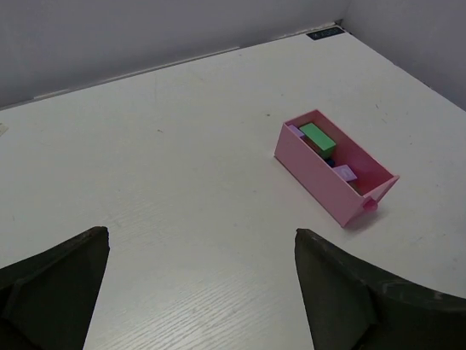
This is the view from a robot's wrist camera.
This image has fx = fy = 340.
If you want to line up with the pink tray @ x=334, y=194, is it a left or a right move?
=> Right
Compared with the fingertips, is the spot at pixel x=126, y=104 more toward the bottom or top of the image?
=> Top
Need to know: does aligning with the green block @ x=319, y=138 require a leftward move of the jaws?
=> No
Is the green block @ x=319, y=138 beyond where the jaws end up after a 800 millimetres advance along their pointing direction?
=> No
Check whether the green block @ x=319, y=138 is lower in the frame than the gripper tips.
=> No
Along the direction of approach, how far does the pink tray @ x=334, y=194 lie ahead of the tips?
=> 22.5 centimetres
